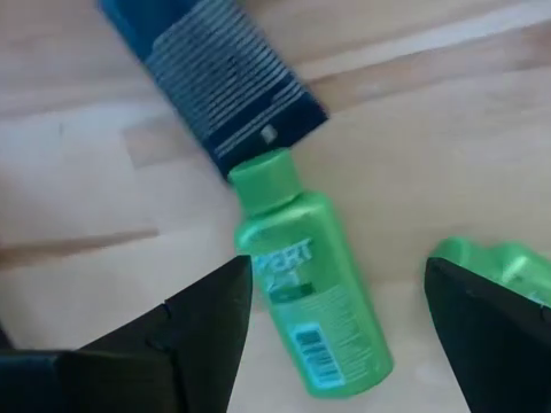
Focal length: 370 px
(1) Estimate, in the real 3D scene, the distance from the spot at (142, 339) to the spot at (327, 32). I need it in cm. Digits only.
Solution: 12.1
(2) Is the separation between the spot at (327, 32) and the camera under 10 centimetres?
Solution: no
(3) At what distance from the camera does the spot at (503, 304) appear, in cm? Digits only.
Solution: 6.8
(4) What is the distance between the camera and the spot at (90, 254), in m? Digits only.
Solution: 0.175
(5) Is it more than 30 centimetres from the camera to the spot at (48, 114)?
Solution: no
